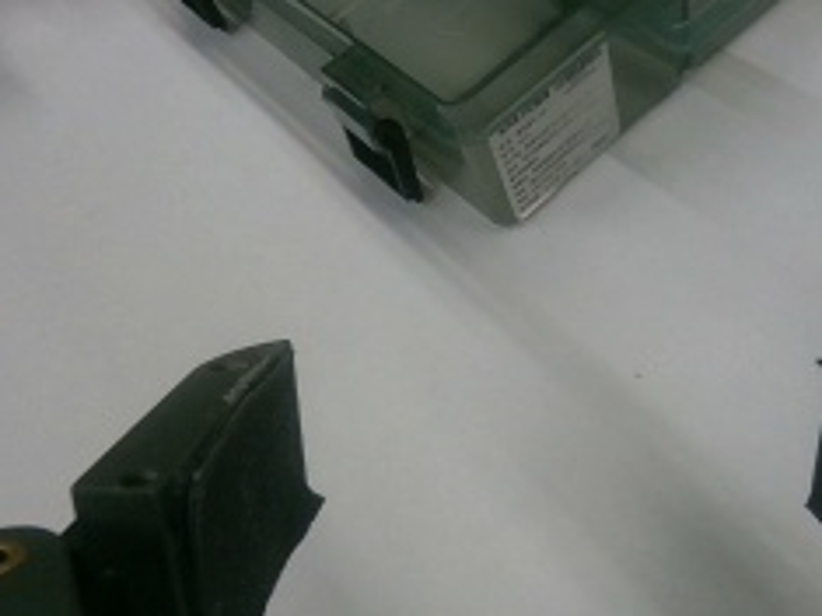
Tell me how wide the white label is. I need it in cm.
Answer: 3.4 centimetres
